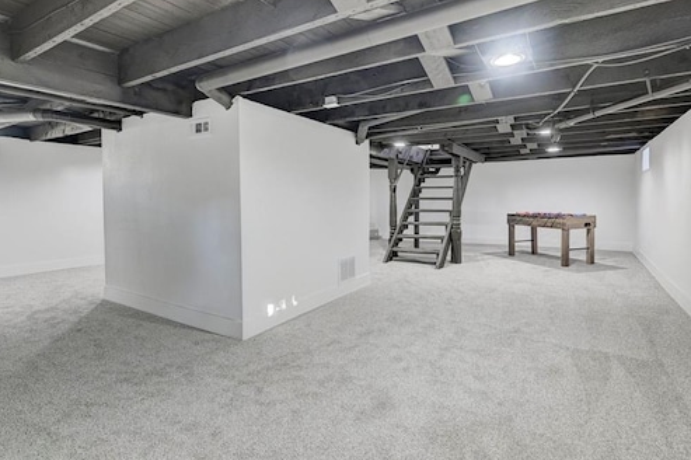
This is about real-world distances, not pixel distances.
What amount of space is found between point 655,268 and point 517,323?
3.31 meters

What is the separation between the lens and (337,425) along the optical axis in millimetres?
1974

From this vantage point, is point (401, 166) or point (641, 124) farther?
point (401, 166)

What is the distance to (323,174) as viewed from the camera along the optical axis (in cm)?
424

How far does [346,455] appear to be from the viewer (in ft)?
5.74

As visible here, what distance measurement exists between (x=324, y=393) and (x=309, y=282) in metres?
1.79

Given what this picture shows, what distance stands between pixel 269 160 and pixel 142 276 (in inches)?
72.9

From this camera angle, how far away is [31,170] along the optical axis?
5.88m

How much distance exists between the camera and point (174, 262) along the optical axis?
3.67m

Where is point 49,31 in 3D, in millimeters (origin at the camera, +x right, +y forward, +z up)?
(-1437, 1867, 963)

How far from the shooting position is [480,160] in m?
7.83

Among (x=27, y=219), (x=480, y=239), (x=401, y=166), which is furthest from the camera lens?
(x=480, y=239)

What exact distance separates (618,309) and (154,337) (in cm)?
431

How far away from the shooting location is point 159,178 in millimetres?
3728

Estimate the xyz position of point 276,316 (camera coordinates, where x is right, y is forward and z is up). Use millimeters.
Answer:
(-629, 3566, -781)

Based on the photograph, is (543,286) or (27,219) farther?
(27,219)

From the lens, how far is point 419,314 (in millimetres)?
3836

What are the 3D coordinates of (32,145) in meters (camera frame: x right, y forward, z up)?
(-4.77, 5.85, 1.29)

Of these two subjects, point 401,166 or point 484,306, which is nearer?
point 484,306

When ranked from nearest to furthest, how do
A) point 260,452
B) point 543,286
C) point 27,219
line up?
point 260,452 → point 543,286 → point 27,219

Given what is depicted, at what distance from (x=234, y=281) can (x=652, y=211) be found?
6039 mm

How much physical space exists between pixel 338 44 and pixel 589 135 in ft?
16.8

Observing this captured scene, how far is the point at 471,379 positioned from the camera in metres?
2.48
